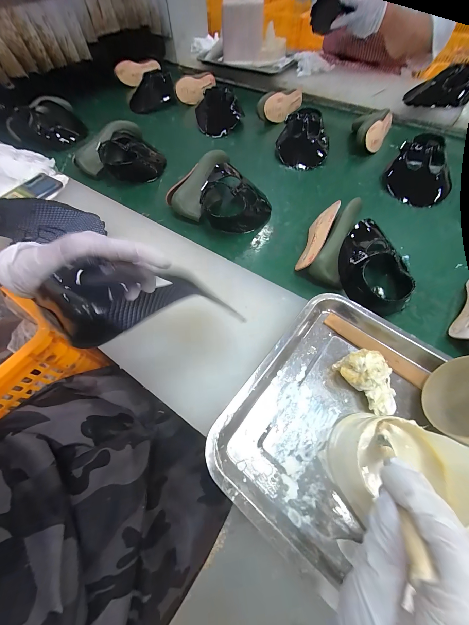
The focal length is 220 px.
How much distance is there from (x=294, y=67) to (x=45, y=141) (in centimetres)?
86.5

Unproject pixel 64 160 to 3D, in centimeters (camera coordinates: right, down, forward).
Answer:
(-55.6, -49.6, 72.3)

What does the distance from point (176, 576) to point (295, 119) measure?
95.1 centimetres

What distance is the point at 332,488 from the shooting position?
234 mm

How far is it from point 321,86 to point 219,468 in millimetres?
1076

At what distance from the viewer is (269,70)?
79.2 cm

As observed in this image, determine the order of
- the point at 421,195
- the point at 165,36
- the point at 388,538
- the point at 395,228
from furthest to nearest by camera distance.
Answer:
the point at 165,36
the point at 421,195
the point at 395,228
the point at 388,538

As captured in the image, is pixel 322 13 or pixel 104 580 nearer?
pixel 104 580

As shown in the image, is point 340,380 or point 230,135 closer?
point 340,380

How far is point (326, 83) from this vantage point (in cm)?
72.2

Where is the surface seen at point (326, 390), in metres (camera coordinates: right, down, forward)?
(0.119, 0.101, 0.285)

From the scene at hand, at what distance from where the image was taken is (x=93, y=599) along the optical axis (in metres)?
0.234

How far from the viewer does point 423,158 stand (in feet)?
1.743

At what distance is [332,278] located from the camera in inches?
15.77

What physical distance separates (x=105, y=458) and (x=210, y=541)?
0.210 metres

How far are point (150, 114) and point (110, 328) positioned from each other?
3.017ft

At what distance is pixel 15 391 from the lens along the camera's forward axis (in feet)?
1.244

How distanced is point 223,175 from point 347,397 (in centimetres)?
48.3

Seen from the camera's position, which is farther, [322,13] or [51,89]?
[51,89]

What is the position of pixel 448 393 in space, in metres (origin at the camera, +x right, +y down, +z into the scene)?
(0.263, 0.099, 0.271)

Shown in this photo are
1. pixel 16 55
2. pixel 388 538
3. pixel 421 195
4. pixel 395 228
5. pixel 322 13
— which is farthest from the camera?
pixel 16 55

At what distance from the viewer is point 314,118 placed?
1.997ft

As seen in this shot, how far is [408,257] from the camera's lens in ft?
1.458
